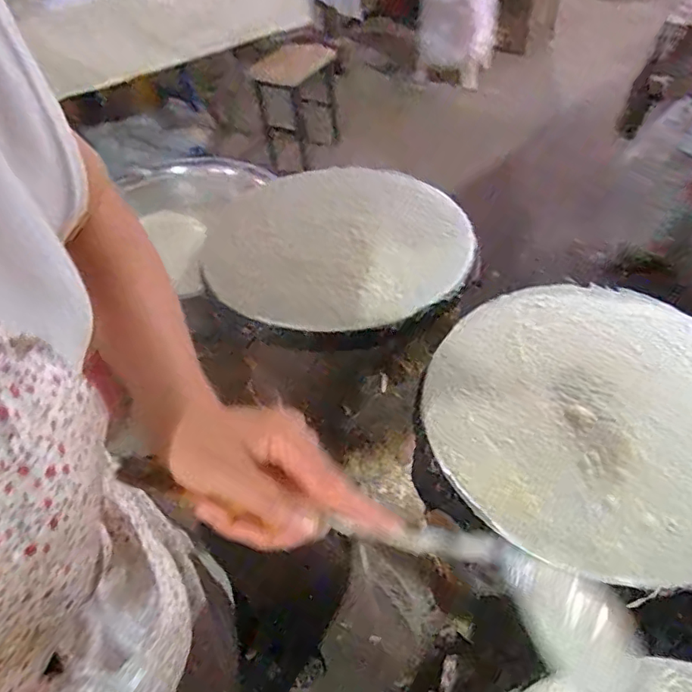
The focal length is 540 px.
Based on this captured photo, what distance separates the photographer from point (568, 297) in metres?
0.685

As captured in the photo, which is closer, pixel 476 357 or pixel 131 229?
pixel 131 229

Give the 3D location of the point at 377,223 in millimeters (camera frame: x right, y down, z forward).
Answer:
(51, -182, 848)

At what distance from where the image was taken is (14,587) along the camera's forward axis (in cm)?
22.8

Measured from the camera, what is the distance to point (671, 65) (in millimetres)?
1496

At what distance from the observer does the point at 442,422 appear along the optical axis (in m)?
0.563

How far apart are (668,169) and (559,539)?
6.741 feet

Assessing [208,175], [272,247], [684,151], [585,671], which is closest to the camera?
[585,671]

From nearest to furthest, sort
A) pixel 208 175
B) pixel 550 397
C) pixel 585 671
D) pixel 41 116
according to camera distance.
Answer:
pixel 41 116 < pixel 585 671 < pixel 550 397 < pixel 208 175

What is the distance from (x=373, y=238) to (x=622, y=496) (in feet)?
1.602

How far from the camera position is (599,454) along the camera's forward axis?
0.514 metres

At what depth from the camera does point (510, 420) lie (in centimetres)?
55.7

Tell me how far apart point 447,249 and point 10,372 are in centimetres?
63.9

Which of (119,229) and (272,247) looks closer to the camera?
(119,229)

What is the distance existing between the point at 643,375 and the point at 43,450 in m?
0.575

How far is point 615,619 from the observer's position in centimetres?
42.0

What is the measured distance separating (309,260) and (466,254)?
221mm

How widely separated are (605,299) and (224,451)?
0.555 meters

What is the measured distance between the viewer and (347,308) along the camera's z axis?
705 millimetres

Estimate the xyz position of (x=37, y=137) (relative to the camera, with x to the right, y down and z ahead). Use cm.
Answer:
(-14.7, -9.8, 28.6)

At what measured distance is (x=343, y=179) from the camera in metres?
0.960

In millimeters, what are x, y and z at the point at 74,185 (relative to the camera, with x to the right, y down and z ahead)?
(-148, -87, 323)

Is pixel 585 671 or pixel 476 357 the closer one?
pixel 585 671
